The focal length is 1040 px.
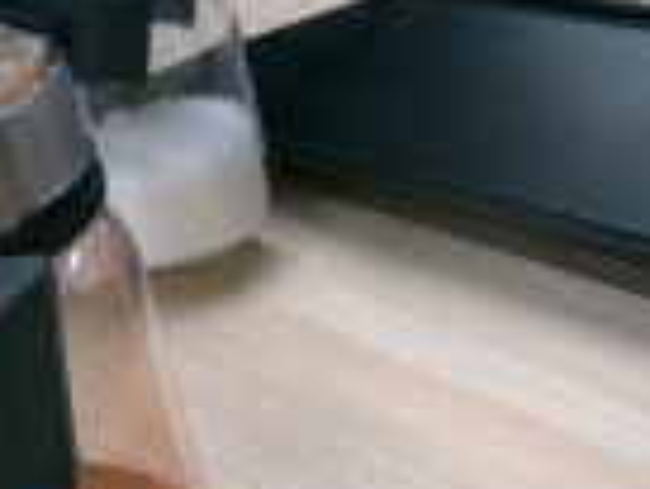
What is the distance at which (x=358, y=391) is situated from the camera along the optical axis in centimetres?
24.5

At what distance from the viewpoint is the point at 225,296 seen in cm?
30.3

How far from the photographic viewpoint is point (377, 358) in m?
0.256

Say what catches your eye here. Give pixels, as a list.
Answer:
- white jar [187, 178]

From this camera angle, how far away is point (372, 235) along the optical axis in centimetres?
31.9
